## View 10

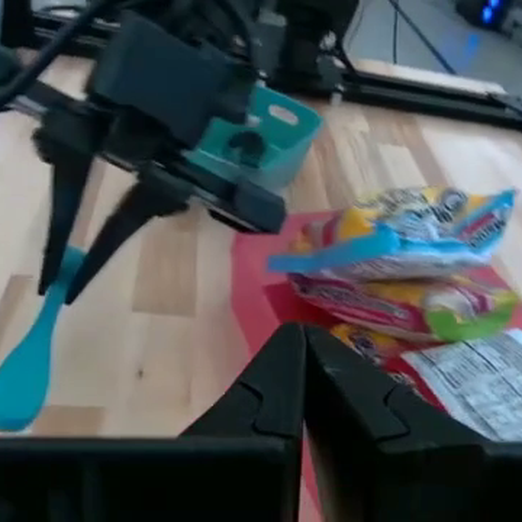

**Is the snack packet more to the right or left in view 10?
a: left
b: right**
b

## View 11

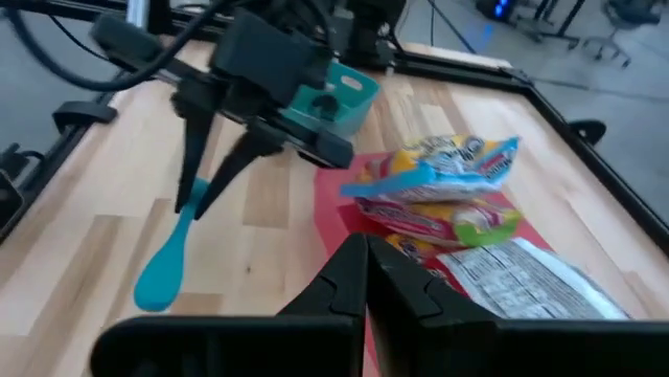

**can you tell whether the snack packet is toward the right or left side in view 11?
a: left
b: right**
b

